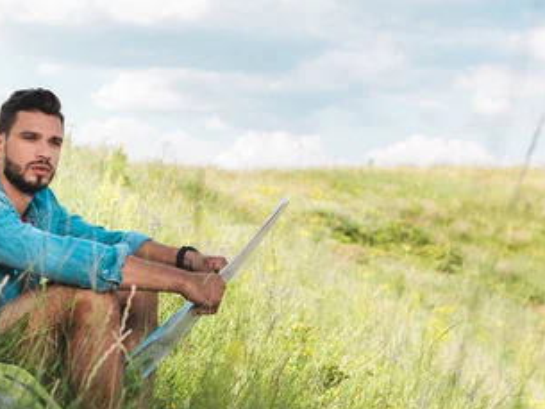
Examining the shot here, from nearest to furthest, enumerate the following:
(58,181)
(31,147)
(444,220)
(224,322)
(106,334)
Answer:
1. (106,334)
2. (31,147)
3. (224,322)
4. (58,181)
5. (444,220)

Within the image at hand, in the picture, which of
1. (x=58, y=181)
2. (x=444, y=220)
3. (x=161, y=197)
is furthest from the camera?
(x=444, y=220)

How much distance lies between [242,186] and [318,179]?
6275 mm

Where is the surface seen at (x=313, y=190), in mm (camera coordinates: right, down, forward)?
(931, -322, 19125)

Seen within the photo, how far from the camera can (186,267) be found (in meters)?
3.67

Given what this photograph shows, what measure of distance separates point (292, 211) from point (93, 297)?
12.3m

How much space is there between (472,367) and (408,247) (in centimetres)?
898

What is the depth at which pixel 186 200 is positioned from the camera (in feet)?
32.5

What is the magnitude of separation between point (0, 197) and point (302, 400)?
4.95 ft

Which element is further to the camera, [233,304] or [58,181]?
[58,181]

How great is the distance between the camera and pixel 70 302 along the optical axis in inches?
114

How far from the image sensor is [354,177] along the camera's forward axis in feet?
78.4

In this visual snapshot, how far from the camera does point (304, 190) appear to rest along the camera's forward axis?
19210mm

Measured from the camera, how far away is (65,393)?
2.75 m

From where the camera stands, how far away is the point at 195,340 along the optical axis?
3996 millimetres

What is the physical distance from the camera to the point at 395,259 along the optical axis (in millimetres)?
14740

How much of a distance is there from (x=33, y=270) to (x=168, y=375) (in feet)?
2.82

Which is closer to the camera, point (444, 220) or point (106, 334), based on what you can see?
point (106, 334)

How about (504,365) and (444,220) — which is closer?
(504,365)

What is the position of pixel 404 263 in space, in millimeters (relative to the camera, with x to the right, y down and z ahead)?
(2269, 1033, 14428)

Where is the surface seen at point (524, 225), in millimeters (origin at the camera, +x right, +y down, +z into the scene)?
(6075, 551, 20687)

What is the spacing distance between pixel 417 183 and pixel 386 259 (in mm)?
10449

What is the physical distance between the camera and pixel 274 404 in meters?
2.97
